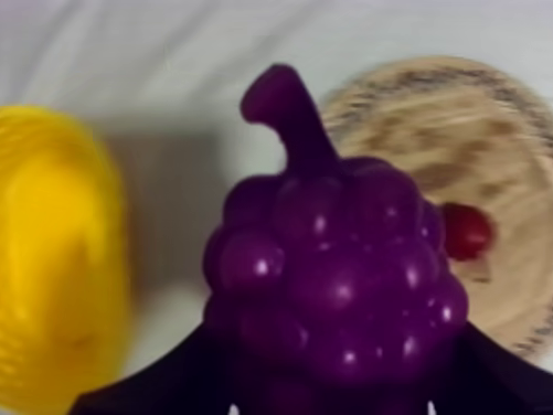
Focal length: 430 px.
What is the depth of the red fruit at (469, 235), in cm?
40.6
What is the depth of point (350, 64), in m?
0.403
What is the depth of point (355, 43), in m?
0.404
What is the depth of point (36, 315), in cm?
35.1
